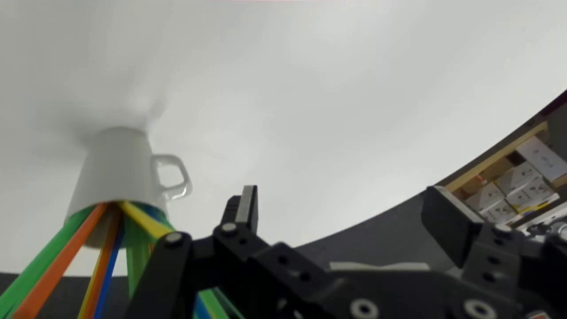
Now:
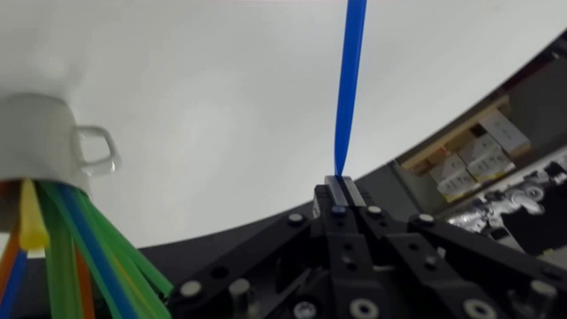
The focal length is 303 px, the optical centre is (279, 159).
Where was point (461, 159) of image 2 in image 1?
[499, 189]
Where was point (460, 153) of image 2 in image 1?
[497, 182]
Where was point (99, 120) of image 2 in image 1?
[172, 150]
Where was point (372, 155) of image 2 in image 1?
[410, 183]
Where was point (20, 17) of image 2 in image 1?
[124, 66]
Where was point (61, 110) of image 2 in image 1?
[142, 141]
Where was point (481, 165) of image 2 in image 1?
[521, 195]
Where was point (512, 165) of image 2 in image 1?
[556, 196]
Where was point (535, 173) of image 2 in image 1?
out of view
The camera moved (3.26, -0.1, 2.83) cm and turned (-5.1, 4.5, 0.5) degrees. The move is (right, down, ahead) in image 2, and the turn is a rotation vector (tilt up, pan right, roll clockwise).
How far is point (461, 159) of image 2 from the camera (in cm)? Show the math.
Match in image 1: (499, 189)
Lens distortion: small
With the camera's turn undone = (499, 189) rotated by (5.1, -4.5, -0.5) degrees = (464, 159)
Shift in x = 464 - 461 = 3 px, too small to triangulate
Depth by eye: about 163.7 cm
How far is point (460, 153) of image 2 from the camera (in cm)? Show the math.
Match in image 1: (497, 182)
Lens distortion: small
With the camera's turn undone = (497, 182) rotated by (5.1, -4.5, -0.5) degrees = (462, 153)
Shift in x = 462 - 460 = 2 px, too small to triangulate
Depth by eye: about 164.9 cm
